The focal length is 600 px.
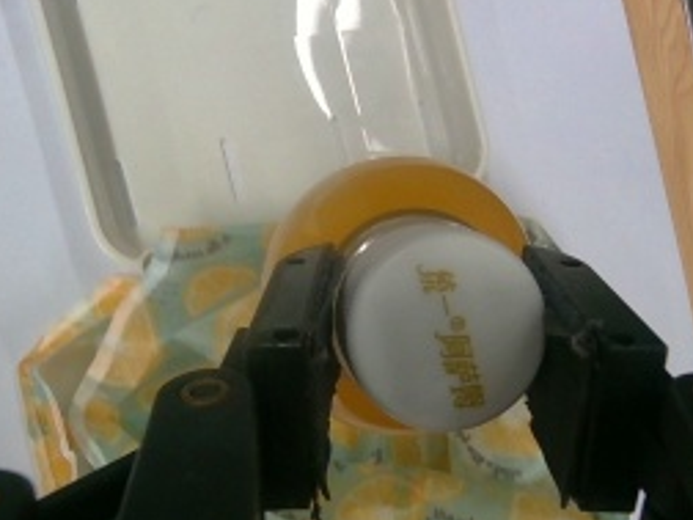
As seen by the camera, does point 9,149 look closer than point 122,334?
No

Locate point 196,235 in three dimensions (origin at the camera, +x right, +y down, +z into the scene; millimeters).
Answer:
(-65, -11, 263)

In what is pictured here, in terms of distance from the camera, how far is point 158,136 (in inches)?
12.45

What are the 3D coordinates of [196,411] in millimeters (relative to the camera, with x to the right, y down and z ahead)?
(-17, 17, 68)

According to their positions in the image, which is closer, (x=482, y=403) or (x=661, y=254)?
(x=482, y=403)

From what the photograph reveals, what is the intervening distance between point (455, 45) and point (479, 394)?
27.8 cm

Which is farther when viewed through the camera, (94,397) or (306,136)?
(306,136)

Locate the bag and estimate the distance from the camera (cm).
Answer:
(127, 339), 24.9 cm

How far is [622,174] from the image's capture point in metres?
0.39

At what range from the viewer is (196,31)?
1.056ft

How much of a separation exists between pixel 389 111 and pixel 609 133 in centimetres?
15.5

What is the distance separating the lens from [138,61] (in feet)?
1.03

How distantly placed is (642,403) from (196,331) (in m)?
0.19

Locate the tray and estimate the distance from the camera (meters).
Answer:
[81, 163], 0.278 meters

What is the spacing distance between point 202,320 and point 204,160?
4.50 inches

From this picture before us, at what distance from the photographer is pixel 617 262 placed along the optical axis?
390 mm

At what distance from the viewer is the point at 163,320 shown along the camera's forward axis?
24.2cm

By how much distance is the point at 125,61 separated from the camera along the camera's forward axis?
313 mm

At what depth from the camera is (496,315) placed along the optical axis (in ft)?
0.29

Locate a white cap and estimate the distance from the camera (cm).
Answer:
[441,345], 8.8 cm
